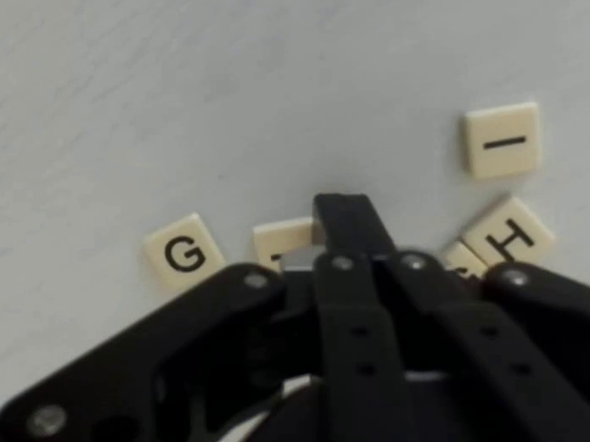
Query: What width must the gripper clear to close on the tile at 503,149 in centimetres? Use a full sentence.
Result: Width-wise, the tile at 503,149 comes in at 2.0 cm.
